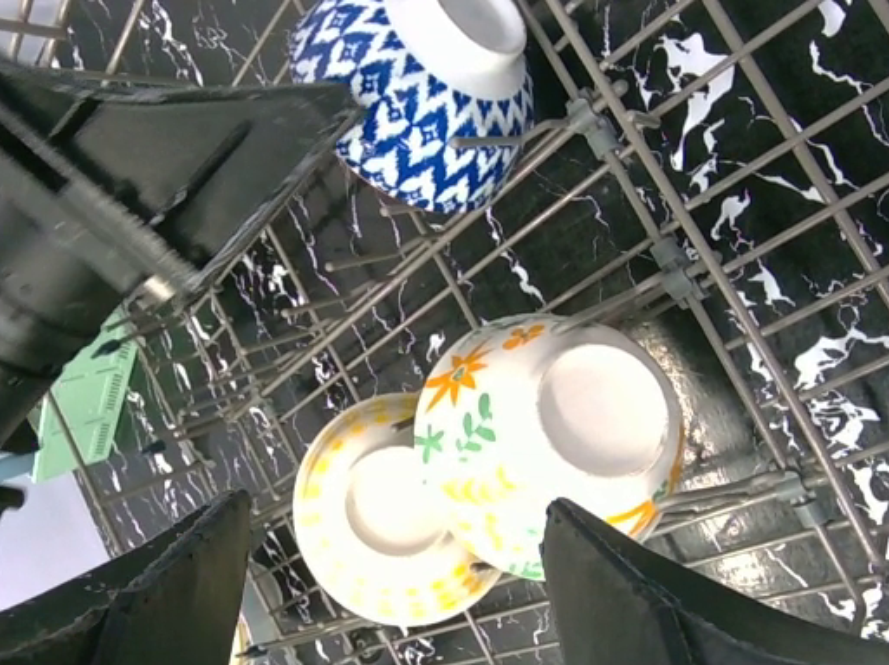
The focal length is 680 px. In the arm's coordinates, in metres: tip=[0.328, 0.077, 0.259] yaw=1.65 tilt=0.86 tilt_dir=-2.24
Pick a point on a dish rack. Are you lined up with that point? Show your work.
Dish rack: pixel (775, 471)
Going straight down, the gripper lands at: (647, 377)
Offset right in the picture ≈ 0.035 m
Offset up in the picture ≈ -0.056 m
Picture right, in the arm's axes = (cos(yaw), sin(yaw)) = (cos(1.65), sin(1.65)) = (-0.079, 0.997)
Picture up, in the arm's axes = (-sin(yaw), cos(yaw)) = (-0.997, -0.079)
Move = offset right × picture right + offset up × picture up = 0.035 × (-0.079, 0.997) + (-0.056) × (-0.997, -0.079) = (0.053, 0.039) m
Target = tip + move = (0.328, 0.077) + (0.053, 0.039) = (0.381, 0.116) m
Distance to move = √(0.053² + 0.039²) = 0.066 m
Lined up (within 0.02 m)? 0.066 ≥ 0.02, so no
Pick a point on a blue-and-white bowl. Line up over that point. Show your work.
Blue-and-white bowl: pixel (435, 68)
Going straight down, the gripper lands at: (647, 377)
Offset right in the picture ≈ -0.088 m
Offset up in the picture ≈ 0.111 m
Picture right, in the arm's axes = (cos(yaw), sin(yaw)) = (cos(1.65), sin(1.65)) = (-0.079, 0.997)
Picture up, in the arm's axes = (-sin(yaw), cos(yaw)) = (-0.997, -0.079)
Move = offset right × picture right + offset up × picture up = -0.088 × (-0.079, 0.997) + 0.111 × (-0.997, -0.079) = (-0.104, -0.097) m
Target = tip + move = (0.328, 0.077) + (-0.104, -0.097) = (0.224, -0.020) m
Distance to move = √((-0.104)² + (-0.097)²) = 0.142 m
Lined up to begin with (within 0.02 m)? 0.142 ≥ 0.02, so no
